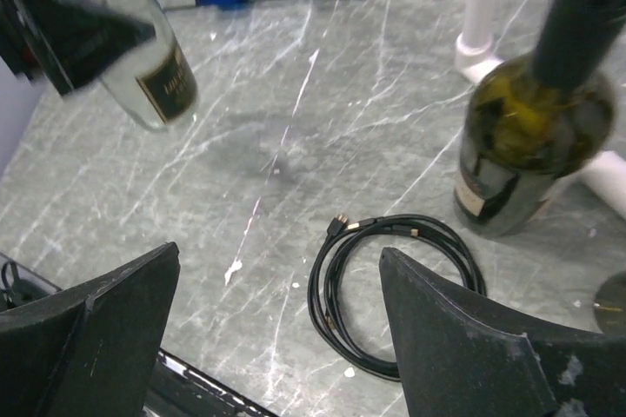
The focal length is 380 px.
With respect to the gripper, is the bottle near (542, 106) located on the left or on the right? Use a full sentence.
Aligning the TCP with the bottle near (542, 106) requires a shift to the right.
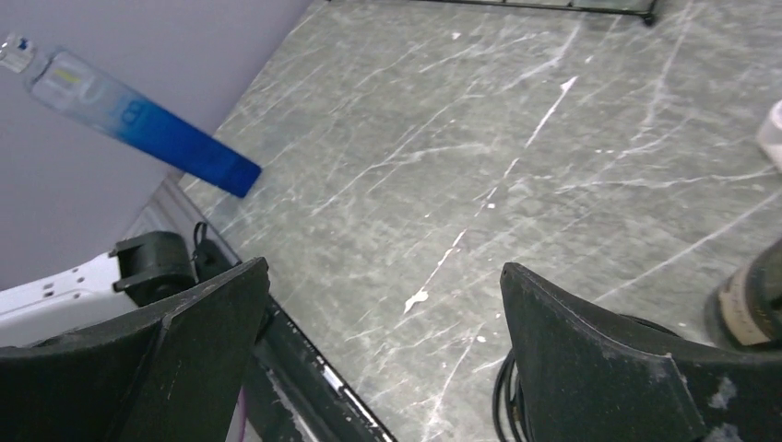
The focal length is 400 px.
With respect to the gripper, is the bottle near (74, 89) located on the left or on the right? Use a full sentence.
Aligning the TCP with the bottle near (74, 89) requires a shift to the left.
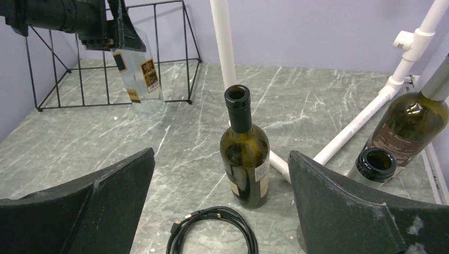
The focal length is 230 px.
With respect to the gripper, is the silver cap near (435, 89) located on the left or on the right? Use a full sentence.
Aligning the TCP with the silver cap near (435, 89) requires a shift to the right.
